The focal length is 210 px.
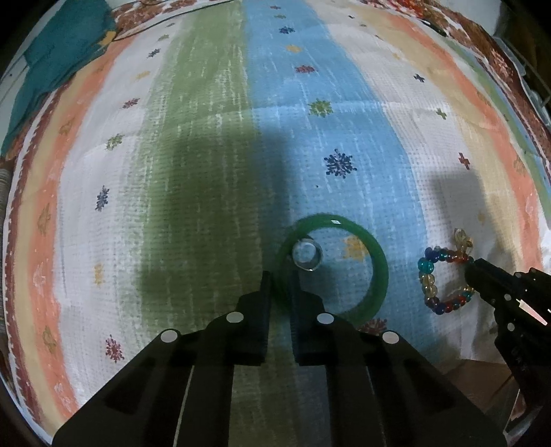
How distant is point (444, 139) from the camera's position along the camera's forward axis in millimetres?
148

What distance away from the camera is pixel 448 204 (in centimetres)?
13.3

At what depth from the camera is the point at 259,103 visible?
15.4 cm

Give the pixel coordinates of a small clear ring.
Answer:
(307, 255)

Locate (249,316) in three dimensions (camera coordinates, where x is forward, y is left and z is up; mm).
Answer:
(82, 12, -37)

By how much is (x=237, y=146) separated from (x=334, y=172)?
0.07m

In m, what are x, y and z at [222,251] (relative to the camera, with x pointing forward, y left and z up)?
(0.124, 0.034, -0.015)

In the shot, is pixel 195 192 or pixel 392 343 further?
pixel 195 192

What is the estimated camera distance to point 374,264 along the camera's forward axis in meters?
0.12

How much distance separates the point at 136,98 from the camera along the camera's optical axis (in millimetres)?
157

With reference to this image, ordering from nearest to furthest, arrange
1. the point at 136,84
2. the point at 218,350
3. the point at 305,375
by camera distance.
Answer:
the point at 218,350
the point at 305,375
the point at 136,84

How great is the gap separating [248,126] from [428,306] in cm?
19.1

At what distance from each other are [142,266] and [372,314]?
15.2 centimetres

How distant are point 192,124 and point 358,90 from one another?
0.15 metres

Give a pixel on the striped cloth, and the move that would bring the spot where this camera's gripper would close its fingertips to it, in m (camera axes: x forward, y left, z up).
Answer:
[207,138], offset (0.014, 0.055, 0.103)

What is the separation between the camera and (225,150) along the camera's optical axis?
14.2 centimetres

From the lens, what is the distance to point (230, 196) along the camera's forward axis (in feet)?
0.44

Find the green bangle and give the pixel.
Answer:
(370,253)

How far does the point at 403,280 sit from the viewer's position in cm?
12.3

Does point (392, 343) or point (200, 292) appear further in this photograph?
point (200, 292)
